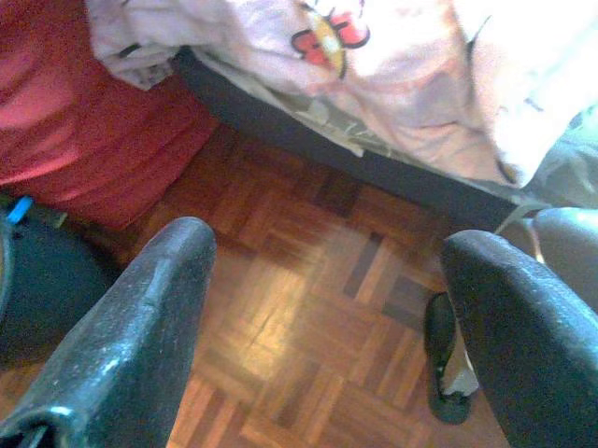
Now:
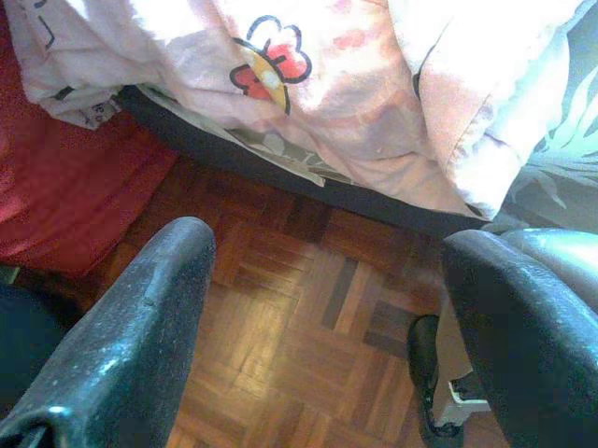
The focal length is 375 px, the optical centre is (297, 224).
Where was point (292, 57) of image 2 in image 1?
[354, 24]
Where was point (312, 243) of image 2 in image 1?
[340, 215]
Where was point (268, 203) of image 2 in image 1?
[301, 175]
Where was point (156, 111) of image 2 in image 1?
[208, 75]
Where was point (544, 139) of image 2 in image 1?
[580, 116]
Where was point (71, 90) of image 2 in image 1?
[136, 47]
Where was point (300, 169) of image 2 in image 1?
[340, 138]
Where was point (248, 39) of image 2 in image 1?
[314, 5]
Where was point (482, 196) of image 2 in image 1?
[517, 158]
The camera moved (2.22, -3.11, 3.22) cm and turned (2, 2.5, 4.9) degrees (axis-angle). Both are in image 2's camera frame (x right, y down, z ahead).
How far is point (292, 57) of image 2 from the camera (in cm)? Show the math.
Same point in image 1: (354, 24)
Lens distortion: small
With the camera's turn undone = (354, 24) rotated by (-2, -2.5, -4.9) degrees = (320, 38)
Shift in x = 320 − 292 = 28 px
Pixels from centre = 320 − 297 = 23 px
Depth = (focal length × move right − pixels from centre × move ahead) ÷ shift = (375 × 2.22 − 23 × 3.22) ÷ 28 = (832.5 − 74.06) ÷ 28 = 758.44 ÷ 28 = 27.1 cm
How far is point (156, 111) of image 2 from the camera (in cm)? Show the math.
Same point in image 1: (208, 75)
Lens distortion: small
With the camera's turn undone = (208, 75) rotated by (-2, -2.5, -4.9) degrees = (180, 97)
Shift in x = 180 − 156 = 24 px
Pixels from centre = 180 − 297 = -117 px
Depth = (focal length × move right − pixels from centre × move ahead) ÷ shift = (375 × 2.22 − (-117) × 3.22) ÷ 24 = (832.5 − (-376.74)) ÷ 24 = 1209.24 ÷ 24 = 50.4 cm
